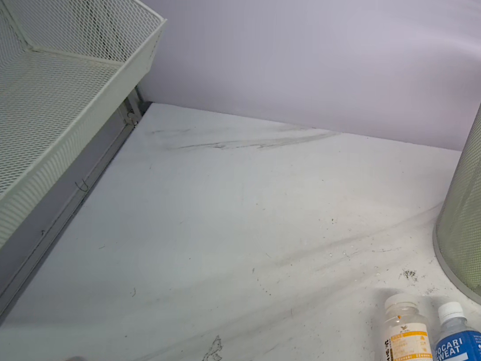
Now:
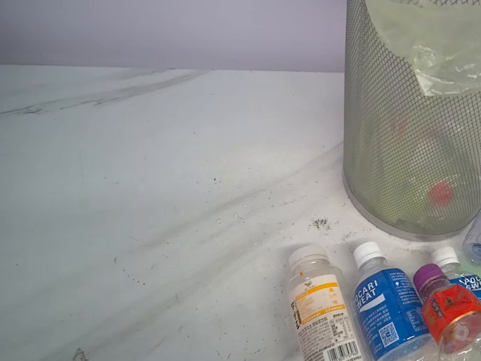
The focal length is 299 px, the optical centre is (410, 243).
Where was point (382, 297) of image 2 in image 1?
[465, 355]
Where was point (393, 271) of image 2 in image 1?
[476, 334]
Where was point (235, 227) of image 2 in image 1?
[342, 263]
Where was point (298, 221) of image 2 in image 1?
[392, 268]
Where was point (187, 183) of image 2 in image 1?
[312, 219]
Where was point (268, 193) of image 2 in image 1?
[371, 240]
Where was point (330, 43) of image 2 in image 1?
[437, 124]
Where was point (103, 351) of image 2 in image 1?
[234, 343]
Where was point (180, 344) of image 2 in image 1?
[288, 352]
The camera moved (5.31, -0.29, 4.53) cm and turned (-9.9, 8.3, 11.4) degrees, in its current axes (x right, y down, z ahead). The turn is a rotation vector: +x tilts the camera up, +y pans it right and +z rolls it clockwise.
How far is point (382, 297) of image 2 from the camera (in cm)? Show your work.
Match in image 1: (465, 355)
Lens distortion: small, but non-square pixels can throw off triangulation
Depth by eye ≈ 28.9 cm
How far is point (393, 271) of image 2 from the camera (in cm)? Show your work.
Match in image 1: (476, 334)
Lens distortion: small, but non-square pixels can throw off triangulation
Depth by eye ≈ 30.6 cm
